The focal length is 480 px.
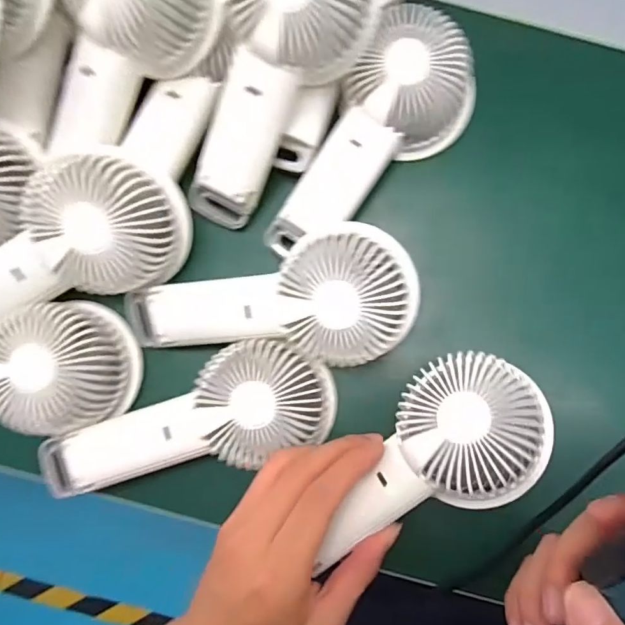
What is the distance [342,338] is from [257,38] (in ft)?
0.568

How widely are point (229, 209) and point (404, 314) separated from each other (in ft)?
0.451

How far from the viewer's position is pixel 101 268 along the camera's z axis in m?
0.320

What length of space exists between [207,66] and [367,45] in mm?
101

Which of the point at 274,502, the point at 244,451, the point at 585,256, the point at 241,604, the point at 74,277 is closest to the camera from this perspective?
the point at 241,604

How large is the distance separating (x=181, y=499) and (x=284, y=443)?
98 mm

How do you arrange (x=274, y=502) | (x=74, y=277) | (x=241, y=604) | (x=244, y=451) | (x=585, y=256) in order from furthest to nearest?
(x=585, y=256) > (x=74, y=277) > (x=244, y=451) > (x=274, y=502) > (x=241, y=604)

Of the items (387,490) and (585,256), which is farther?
(585,256)

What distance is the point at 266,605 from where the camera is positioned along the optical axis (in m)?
0.222

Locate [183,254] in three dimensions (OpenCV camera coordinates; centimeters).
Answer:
(-8.3, -3.6, 34.5)

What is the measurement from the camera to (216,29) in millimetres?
317

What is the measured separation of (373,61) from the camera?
31.5 cm

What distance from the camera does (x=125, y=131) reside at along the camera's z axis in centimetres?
34.5

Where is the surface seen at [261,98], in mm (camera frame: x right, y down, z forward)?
(-26, -124, 305)

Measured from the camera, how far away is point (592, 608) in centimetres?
16.5

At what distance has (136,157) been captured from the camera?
34.0 centimetres

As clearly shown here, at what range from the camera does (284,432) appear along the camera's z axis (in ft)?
0.959

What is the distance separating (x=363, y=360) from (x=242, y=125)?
0.160m

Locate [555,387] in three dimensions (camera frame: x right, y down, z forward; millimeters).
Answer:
(377, 117, 686)

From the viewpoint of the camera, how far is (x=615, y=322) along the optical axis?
2.046 ft

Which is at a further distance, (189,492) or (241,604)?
(189,492)

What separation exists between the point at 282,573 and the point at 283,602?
0.015 meters

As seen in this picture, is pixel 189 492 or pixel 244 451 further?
pixel 189 492
